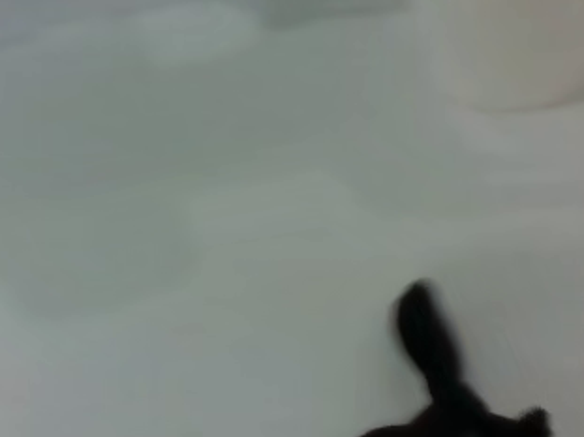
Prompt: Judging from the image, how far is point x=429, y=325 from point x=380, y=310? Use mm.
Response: ~13 millimeters.

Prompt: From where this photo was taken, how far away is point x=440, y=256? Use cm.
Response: ~30.1 centimeters.

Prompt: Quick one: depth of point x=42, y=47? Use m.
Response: ~0.371 meters.

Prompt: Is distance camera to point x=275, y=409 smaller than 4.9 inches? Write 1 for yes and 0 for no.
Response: 0

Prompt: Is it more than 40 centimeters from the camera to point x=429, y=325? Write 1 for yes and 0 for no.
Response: 0

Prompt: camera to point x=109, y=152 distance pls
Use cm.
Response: ~33.7 centimeters.

